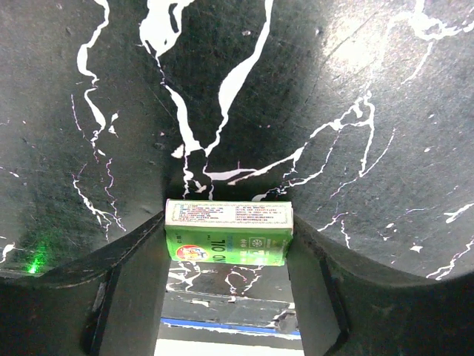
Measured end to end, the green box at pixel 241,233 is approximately 5.3 centimeters.
